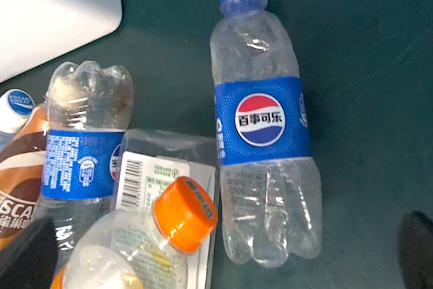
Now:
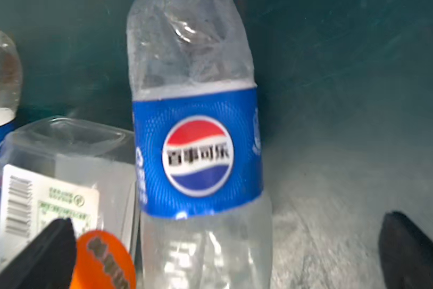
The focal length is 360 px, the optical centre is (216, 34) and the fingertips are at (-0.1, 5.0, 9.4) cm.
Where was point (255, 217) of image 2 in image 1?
[305, 169]
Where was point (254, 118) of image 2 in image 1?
[300, 100]
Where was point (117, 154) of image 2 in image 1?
[201, 149]
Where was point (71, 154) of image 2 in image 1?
[169, 144]
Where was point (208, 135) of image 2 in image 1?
[266, 106]
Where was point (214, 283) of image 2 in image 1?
[276, 216]
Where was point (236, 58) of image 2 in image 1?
[285, 58]
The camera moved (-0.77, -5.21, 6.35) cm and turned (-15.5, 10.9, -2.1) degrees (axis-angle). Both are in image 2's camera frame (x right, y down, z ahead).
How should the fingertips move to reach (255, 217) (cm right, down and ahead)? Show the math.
In image 1: (305, 169)
Lens distortion: small
Without the rotation = (305, 169) rotated by (15.5, -10.9, 2.1) degrees = (228, 65)
Disparity in y = 65 - 217 = -152 px
Pixels from centre = 65 - 34 = 31 px
Depth = (focal length * move down - pixels from centre * move ahead) / disparity = (360 * (-5.21) - 31 * 6.35) / (-152) = (-1875.6 - 196.85) / (-152) = -2072.45 / (-152) = 13.6 cm
Right of the camera ~ 1.5 cm
Down from the camera ~ 6.5 cm
Offset = (right, down, depth) - fingertips = (1.5, 6.5, 13.6) - (-0.1, 5.0, 9.4) = (1.6, 1.5, 4.2) cm
Is that point where the fingertips would close? no
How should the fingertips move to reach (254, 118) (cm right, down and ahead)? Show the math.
In image 1: (300, 100)
Lens distortion: small
Without the rotation = (300, 100) rotated by (15.5, -10.9, 2.1) degrees = (228, 3)
Disparity in y = 3 - 118 = -115 px
Pixels from centre = 3 - 34 = -31 px
Depth = (focal length * move down - pixels from centre * move ahead) / disparity = (360 * (-5.21) - (-31) * 6.35) / (-115) = (-1875.6 - (-196.85)) / (-115) = -1678.75 / (-115) = 14.6 cm
Right of the camera ~ 1.6 cm
Down from the camera ~ 3.2 cm
Offset = (right, down, depth) - fingertips = (1.6, 3.2, 14.6) - (-0.1, 5.0, 9.4) = (1.7, -1.8, 5.2) cm
Is that point where the fingertips would close? no
